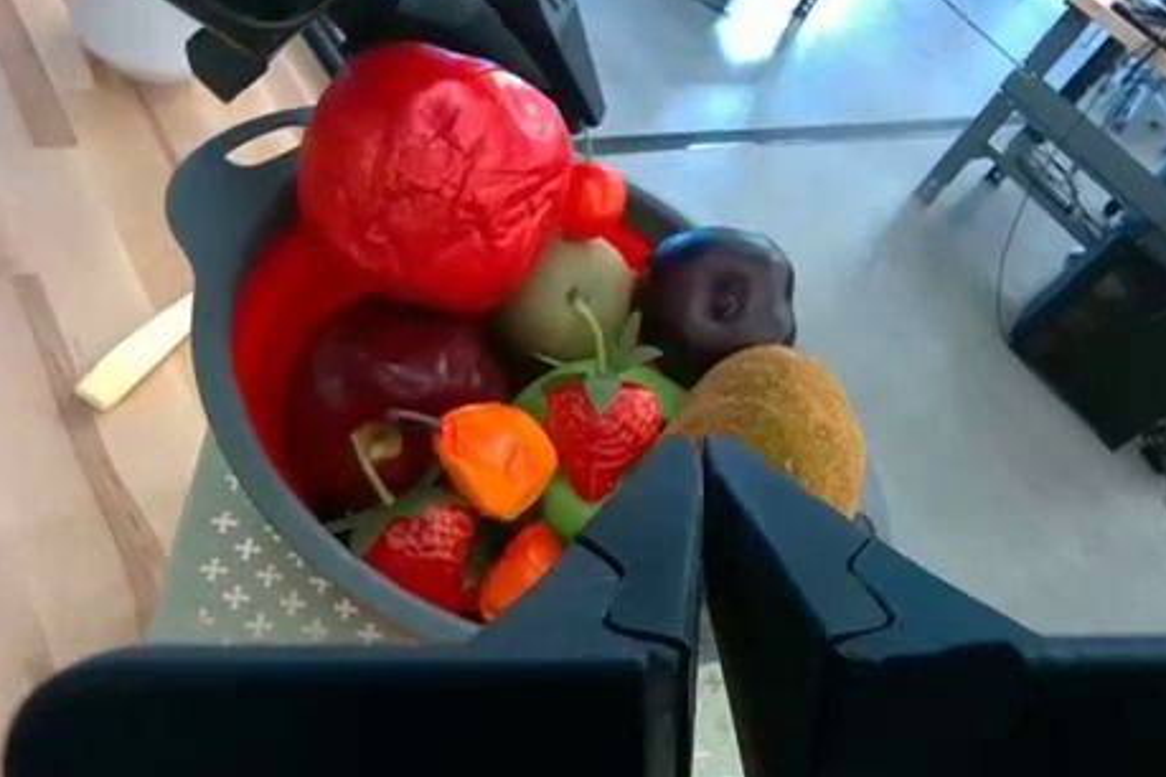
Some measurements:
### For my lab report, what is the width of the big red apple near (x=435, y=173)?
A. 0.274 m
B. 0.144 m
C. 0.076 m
C

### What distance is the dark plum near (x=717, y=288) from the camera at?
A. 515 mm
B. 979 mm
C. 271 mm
C

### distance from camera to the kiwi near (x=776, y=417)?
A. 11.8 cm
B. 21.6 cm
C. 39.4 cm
B

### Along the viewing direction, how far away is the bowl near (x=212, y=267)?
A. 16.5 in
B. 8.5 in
B

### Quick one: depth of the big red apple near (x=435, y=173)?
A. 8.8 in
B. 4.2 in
A

